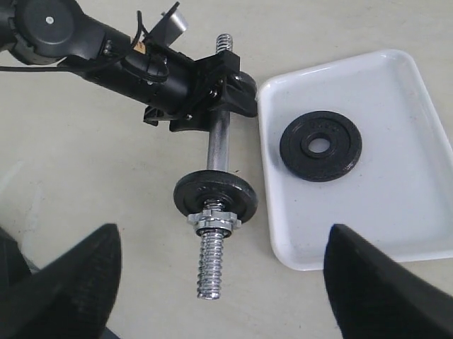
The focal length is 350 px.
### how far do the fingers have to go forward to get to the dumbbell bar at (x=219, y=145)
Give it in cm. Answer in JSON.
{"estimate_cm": 22.1}

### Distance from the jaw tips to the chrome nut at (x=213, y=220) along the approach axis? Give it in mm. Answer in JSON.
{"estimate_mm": 147}

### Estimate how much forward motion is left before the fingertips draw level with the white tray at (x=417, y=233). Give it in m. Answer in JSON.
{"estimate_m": 0.192}

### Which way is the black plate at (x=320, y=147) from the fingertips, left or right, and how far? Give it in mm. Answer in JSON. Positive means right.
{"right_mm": 118}

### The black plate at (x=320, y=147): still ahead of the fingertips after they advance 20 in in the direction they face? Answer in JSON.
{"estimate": false}

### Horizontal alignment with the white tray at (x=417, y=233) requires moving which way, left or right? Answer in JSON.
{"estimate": "right"}

